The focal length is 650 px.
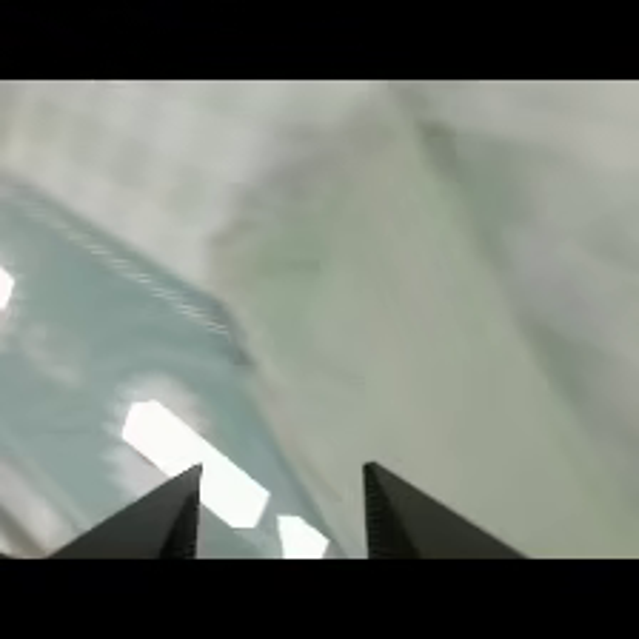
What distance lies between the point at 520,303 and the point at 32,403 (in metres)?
0.499

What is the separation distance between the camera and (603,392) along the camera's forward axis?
1.032ft

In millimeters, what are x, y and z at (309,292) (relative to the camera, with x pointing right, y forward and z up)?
(21, 424, 41)

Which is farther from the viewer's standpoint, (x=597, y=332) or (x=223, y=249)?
(x=223, y=249)

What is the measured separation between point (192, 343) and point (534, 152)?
0.919 ft

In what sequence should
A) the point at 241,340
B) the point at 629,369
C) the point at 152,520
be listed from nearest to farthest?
the point at 152,520
the point at 629,369
the point at 241,340

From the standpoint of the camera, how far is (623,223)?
297 millimetres

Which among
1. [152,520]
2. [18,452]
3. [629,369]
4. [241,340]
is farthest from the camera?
[18,452]

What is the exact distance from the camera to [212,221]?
478 millimetres

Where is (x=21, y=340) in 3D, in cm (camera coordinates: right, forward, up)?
(-26.4, 67.4, 1.5)

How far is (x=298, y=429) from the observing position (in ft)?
1.451

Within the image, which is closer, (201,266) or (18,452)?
(201,266)

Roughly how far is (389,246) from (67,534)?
43.8 centimetres

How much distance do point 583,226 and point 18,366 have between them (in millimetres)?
557

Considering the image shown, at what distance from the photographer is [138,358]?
1.797ft

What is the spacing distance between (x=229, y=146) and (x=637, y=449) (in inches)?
12.48

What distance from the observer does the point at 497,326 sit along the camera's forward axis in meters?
0.343

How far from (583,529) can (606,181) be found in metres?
0.169

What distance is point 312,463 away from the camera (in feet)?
1.434

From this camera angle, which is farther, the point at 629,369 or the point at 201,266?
the point at 201,266

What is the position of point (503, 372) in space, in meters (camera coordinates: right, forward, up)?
(0.119, 0.345, -0.009)

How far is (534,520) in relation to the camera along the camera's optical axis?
342 millimetres

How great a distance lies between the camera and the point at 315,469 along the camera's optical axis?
17.17 inches
